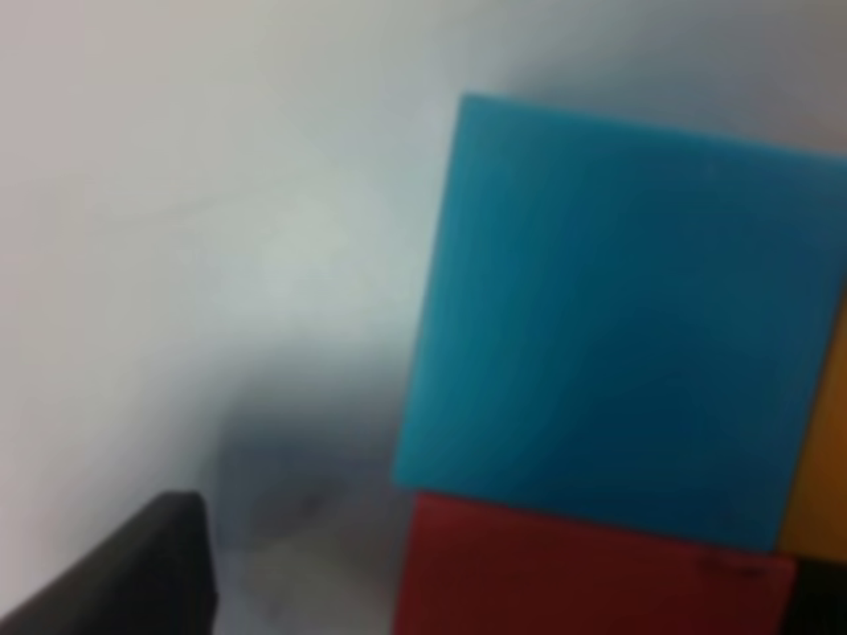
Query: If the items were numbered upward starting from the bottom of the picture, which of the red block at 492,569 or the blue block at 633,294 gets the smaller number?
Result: the red block
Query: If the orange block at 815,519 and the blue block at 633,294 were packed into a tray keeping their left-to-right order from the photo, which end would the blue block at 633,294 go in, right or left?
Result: left
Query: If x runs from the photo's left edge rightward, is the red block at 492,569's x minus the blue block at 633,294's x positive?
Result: no
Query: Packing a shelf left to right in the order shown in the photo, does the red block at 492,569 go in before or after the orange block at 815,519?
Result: before
